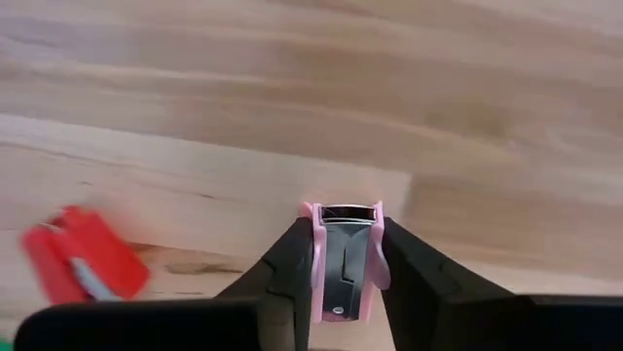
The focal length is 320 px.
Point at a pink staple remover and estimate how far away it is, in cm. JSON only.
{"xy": [348, 264], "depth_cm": 9.9}
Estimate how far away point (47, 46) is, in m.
0.095
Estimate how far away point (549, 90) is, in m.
0.095
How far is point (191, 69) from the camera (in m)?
0.096
